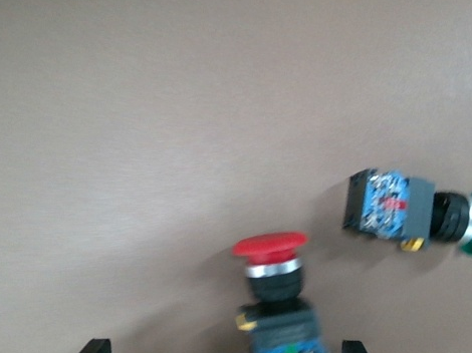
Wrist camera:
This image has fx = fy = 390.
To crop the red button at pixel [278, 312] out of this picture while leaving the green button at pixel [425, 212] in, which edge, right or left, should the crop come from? Left
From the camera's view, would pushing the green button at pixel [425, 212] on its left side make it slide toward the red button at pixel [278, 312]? No
